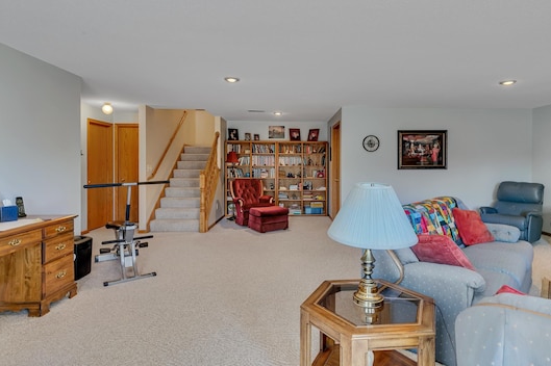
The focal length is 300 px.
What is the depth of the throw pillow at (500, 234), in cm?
313.1
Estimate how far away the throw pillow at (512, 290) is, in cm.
127.1
